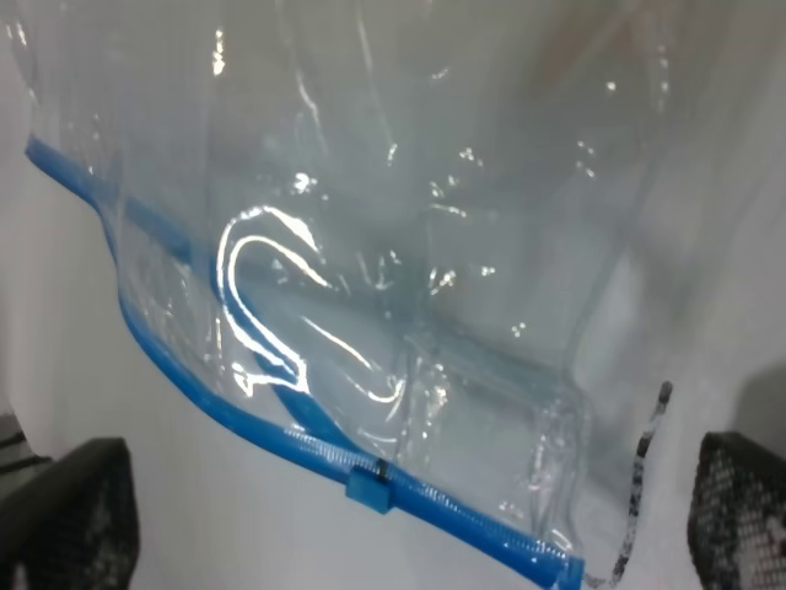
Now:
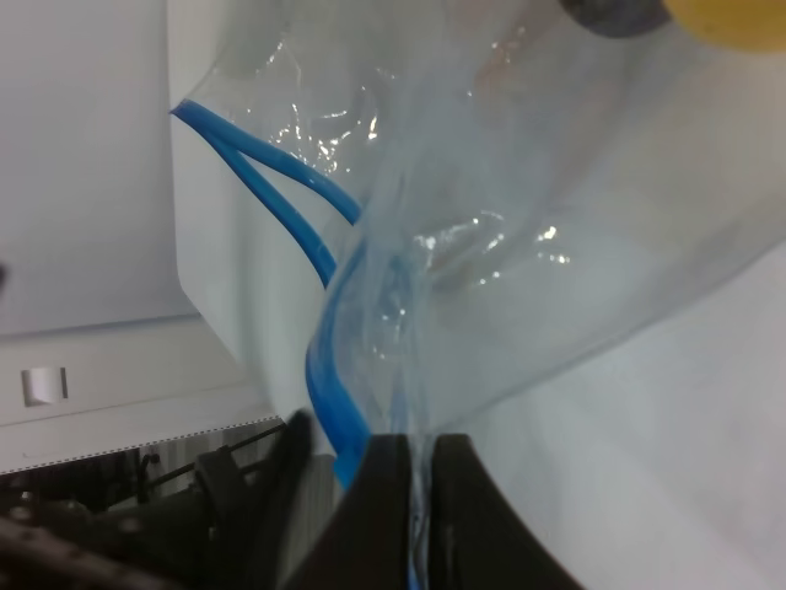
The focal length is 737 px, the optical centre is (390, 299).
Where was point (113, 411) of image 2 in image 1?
out of view
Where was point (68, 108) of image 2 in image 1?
out of view
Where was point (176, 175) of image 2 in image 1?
out of view
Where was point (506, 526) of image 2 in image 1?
on the gripper
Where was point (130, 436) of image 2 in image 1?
out of view
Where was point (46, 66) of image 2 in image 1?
out of view
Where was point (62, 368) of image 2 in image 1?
out of view
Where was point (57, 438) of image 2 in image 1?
out of view
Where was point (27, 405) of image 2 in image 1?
out of view
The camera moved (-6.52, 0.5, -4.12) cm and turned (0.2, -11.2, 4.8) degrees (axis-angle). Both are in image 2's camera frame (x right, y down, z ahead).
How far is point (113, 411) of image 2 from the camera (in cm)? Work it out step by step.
In image 1: out of view, so can't triangulate
Depth ≈ 151.4 cm
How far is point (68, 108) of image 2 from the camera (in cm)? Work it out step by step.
In image 1: out of view, so can't triangulate
Depth ≈ 84.0 cm
